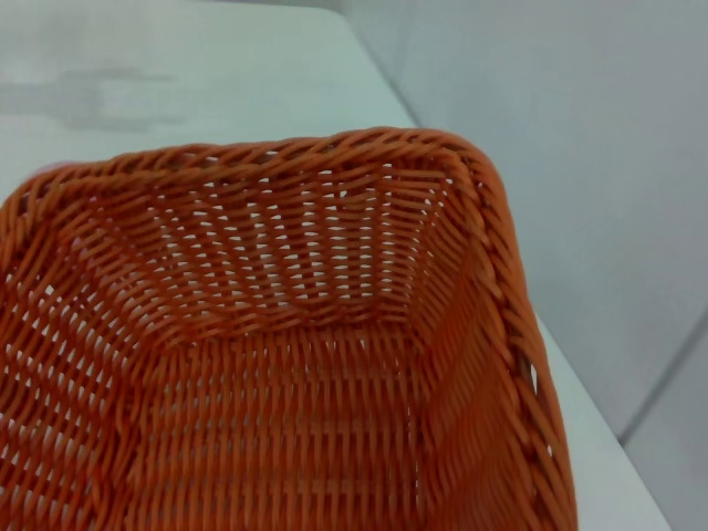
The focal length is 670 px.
How far into the scene is the basket at (300,366), counting from the camera? Report lengths in m. Just the number. 0.363
